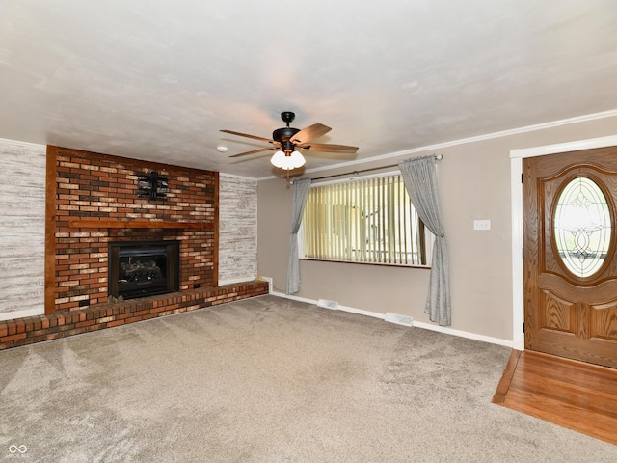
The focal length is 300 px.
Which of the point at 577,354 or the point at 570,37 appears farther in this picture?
the point at 577,354

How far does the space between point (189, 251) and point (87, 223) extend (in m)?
1.58

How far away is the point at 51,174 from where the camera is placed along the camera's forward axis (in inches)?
155

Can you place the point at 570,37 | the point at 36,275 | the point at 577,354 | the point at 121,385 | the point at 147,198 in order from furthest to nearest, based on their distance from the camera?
the point at 147,198
the point at 36,275
the point at 577,354
the point at 121,385
the point at 570,37

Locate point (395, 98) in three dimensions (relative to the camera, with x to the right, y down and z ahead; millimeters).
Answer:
(740, -1124, 2555)

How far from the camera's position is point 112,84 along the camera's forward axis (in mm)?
2264

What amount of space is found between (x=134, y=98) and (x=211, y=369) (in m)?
2.51

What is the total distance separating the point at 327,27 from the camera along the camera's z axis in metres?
1.64

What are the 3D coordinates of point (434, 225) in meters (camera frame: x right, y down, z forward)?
(1.62, -0.08, 3.87)

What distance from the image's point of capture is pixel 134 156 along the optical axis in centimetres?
454

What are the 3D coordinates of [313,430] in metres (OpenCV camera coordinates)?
(0.04, 1.32, 2.01)

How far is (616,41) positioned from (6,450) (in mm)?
4373

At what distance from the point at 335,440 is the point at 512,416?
1.32 meters

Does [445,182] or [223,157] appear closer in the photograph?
[445,182]

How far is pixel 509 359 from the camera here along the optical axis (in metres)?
3.12

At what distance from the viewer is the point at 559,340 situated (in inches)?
125

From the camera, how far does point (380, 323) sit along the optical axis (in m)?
4.26

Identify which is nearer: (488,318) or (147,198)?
(488,318)

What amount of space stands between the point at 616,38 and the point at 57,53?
3.35 m

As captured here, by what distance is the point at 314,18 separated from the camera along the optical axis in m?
1.58

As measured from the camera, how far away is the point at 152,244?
491cm

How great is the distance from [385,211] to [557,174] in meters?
1.98

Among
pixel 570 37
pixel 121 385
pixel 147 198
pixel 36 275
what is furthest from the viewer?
pixel 147 198
